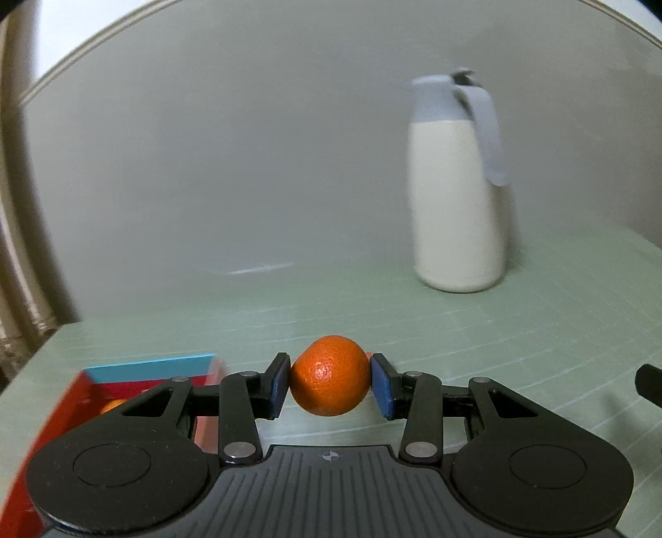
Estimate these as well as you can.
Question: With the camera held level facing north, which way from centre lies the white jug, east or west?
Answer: east

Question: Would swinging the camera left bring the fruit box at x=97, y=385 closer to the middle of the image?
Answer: yes

